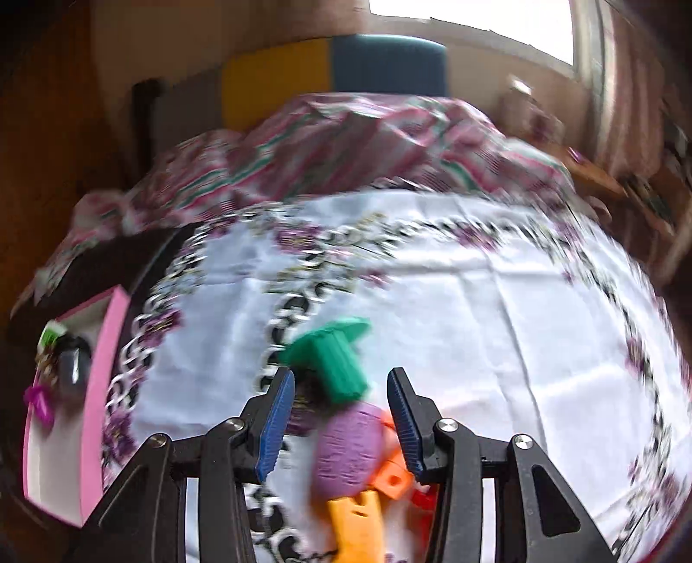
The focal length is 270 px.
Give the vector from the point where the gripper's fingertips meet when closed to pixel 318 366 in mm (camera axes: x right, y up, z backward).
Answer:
(-17, -11, -62)

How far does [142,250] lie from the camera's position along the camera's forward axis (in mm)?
389

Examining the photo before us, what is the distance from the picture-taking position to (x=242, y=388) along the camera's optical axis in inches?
8.20

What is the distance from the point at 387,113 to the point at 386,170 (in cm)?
12.3

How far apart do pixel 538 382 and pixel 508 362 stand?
0.119 ft

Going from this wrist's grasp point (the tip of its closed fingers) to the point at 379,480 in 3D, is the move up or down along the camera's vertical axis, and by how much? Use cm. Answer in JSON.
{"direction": "down", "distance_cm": 7.5}

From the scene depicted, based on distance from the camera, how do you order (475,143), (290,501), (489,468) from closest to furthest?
(489,468) < (290,501) < (475,143)

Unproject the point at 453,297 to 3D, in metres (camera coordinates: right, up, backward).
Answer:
(0.115, 0.005, -0.255)

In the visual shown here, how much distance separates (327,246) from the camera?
0.321 meters

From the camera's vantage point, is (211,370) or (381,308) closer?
(211,370)

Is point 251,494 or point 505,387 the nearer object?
point 251,494

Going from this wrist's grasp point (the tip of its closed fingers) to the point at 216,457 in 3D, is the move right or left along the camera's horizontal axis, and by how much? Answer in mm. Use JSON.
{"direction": "left", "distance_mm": 36}

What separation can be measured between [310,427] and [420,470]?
0.138 m

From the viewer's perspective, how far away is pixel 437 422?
7.7 cm

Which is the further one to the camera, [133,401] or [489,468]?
[133,401]

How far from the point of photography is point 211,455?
6.1 cm

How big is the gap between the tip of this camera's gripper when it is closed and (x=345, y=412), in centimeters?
5.8

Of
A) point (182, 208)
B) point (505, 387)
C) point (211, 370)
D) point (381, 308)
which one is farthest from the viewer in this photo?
point (182, 208)

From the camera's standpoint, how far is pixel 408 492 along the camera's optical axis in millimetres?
143

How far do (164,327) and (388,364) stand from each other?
0.243 meters

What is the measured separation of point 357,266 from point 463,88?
1080 mm

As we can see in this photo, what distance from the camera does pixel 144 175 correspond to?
87.2cm

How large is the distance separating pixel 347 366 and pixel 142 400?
0.207 metres

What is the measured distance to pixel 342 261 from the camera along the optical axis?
0.983 ft

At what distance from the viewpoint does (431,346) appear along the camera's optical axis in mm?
223

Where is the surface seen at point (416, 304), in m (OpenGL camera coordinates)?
(0.075, -0.002, -0.254)

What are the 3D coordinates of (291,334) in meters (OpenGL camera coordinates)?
(-0.045, -0.030, -0.243)
